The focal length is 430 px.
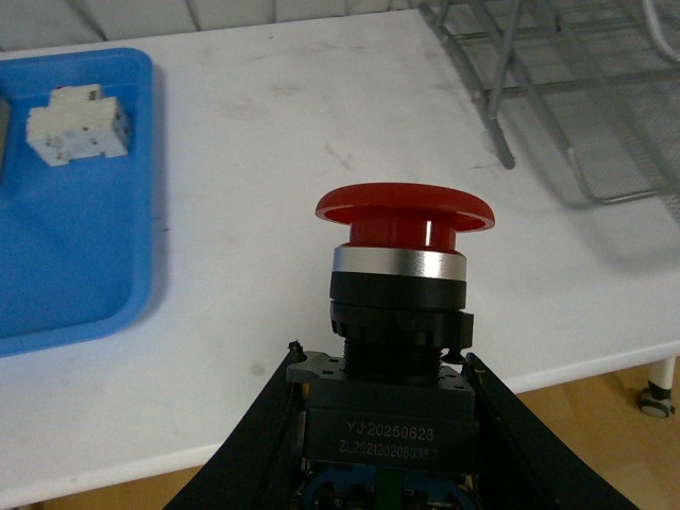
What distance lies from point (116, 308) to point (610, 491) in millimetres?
347

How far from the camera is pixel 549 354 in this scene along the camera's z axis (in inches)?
12.77

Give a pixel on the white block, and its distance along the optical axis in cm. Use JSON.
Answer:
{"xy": [80, 126], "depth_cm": 39.4}

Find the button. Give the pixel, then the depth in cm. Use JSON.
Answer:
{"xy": [398, 288], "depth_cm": 7.8}

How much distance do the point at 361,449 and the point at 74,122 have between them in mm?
443

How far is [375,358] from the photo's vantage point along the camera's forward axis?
3.14 inches

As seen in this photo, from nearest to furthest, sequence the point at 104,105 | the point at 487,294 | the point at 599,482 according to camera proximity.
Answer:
1. the point at 599,482
2. the point at 487,294
3. the point at 104,105

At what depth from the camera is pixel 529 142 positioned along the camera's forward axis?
0.433 metres

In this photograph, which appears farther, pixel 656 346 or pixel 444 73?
pixel 444 73

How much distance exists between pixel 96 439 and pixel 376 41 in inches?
19.38

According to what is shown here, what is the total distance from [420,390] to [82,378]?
1.022 feet

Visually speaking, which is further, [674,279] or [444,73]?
[444,73]

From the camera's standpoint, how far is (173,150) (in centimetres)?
41.4

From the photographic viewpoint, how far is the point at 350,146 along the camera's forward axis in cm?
42.4

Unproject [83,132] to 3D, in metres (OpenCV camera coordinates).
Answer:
(-0.240, -0.121, 0.394)

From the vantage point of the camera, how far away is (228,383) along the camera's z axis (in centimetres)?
30.7

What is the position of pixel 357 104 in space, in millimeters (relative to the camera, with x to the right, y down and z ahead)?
(19, -168, 454)

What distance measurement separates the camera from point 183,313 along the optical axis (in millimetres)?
331

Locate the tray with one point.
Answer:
[64,276]

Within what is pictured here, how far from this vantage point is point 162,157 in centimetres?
40.9
